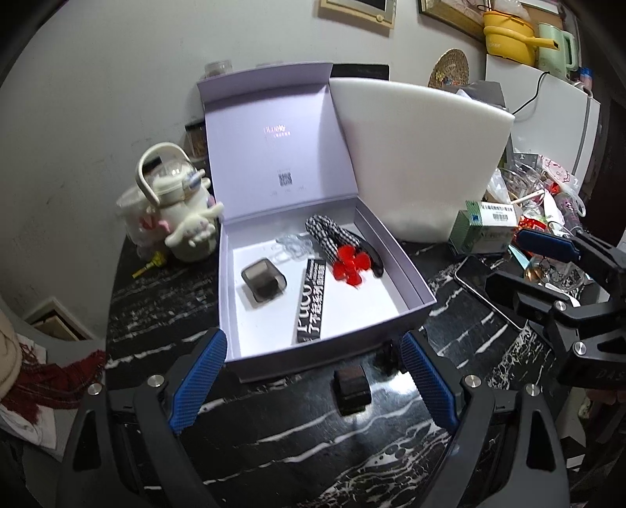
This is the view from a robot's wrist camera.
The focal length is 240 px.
- deeper of the black-and-white checked hair clip at (327, 237) and the point at (271, 364): the black-and-white checked hair clip at (327, 237)
- farthest of the open lavender gift box at (415, 281) and the black marbled worktop at (274, 449): the open lavender gift box
- the red flower hair clip at (350, 268) z distance from camera: 313 millimeters
- distant one of the point at (358, 296), the point at (229, 242): the point at (229, 242)
- the smoky translucent case at (263, 282) z-depth: 292 millimeters
- the black lettered strip at (311, 303) depth: 279 millimeters
- the point at (264, 445) depth estimate: 186 millimeters
